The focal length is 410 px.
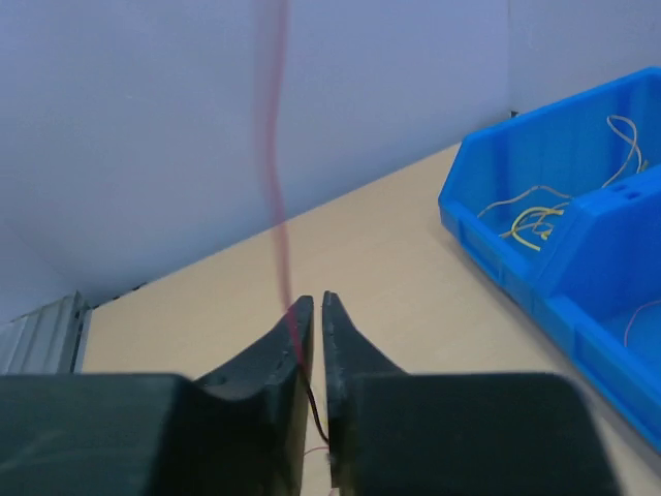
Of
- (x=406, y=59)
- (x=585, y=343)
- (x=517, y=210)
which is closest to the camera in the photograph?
(x=585, y=343)

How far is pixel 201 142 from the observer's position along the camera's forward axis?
1.741 ft

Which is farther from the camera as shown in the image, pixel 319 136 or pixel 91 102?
pixel 319 136

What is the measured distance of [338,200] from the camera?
58.4 centimetres

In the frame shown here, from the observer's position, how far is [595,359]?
9.97 inches

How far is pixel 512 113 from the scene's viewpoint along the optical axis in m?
0.69

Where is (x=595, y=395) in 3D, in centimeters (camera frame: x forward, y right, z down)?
(27.7, 18.1, 9.9)

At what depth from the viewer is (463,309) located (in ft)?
1.21

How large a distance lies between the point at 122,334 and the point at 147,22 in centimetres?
35.5

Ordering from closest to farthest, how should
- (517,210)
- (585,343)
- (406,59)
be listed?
1. (585,343)
2. (517,210)
3. (406,59)

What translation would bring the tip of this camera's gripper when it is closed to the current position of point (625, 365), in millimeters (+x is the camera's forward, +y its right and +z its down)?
(83, 174, 47)

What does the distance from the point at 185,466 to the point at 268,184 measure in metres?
0.57

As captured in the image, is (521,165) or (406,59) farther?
(406,59)

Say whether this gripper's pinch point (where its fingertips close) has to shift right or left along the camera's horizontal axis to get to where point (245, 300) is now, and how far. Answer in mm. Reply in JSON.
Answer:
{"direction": "left", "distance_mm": 93}

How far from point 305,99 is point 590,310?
1.381ft

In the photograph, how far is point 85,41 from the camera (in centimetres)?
43.8

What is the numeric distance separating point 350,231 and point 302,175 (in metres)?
0.14

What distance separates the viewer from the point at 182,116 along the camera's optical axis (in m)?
0.51

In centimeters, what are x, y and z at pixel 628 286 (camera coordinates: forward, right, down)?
(29.8, 21.9, 2.7)

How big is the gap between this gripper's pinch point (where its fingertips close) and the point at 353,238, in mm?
354

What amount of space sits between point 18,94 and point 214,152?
0.22 m

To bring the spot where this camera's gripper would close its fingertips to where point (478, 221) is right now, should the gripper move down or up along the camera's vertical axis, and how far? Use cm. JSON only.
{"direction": "up", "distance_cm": 4.6}

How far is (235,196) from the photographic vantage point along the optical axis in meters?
0.58

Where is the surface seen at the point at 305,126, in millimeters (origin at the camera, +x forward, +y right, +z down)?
(570, -38, -174)

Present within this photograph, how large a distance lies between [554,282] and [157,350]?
1.263ft

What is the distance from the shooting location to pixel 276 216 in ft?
2.03

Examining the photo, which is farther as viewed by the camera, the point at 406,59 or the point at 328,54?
the point at 406,59
